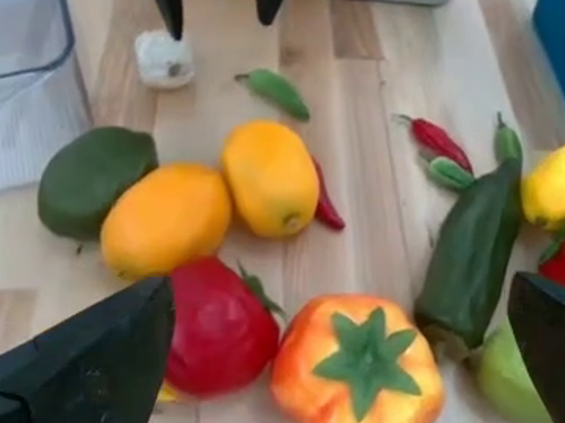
Operator: Asked which side of the orange pepper at 358,386 the dark green cucumber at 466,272 is on, which answer would be the truth, left or right?
Robot: Right
Operator: If a robot that mixes up left and right were told to grab the one on the left in this view, which of the dark green cucumber or the orange pepper at 358,386 would it grab?
Robot: The dark green cucumber
